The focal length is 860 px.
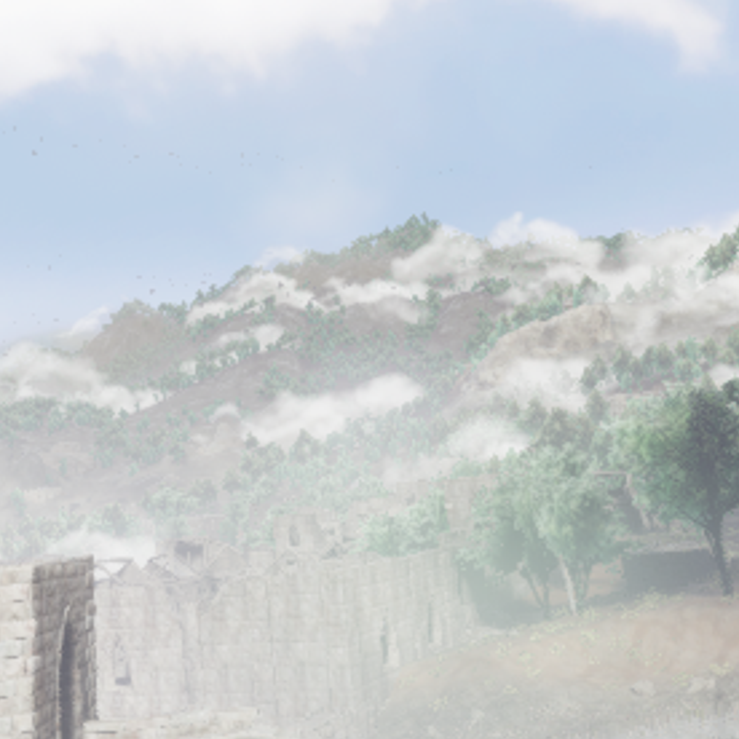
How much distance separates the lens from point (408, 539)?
79.7 meters

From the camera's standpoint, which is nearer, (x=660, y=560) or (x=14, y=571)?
(x=14, y=571)

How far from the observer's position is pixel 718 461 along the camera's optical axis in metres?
50.1

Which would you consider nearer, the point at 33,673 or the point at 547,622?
the point at 33,673

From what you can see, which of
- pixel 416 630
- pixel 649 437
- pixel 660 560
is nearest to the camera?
pixel 649 437

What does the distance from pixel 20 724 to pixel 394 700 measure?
3280cm

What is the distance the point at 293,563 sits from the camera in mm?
61812

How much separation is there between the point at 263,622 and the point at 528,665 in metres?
15.0

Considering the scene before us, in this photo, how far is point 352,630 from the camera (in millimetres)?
47682

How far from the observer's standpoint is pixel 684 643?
49.1 metres

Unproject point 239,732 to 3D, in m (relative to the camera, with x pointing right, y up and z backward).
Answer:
(-3.27, -8.94, -21.97)

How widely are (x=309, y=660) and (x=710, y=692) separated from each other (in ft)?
67.8

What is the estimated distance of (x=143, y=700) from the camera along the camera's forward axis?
52.6 m

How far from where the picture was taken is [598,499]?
56.6m

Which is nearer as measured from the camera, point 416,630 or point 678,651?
point 678,651

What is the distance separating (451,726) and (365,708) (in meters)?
4.62

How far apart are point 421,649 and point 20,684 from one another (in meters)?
37.9

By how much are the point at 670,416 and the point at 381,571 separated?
1972cm

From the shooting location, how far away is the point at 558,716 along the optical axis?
1780 inches

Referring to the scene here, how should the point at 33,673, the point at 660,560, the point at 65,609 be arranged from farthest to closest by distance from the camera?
the point at 660,560, the point at 65,609, the point at 33,673

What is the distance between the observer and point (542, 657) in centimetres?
5020

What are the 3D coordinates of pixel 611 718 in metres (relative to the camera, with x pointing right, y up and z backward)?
(11.83, -17.13, -44.34)

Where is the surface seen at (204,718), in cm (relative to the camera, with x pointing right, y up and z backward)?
(-471, -981, -2497)
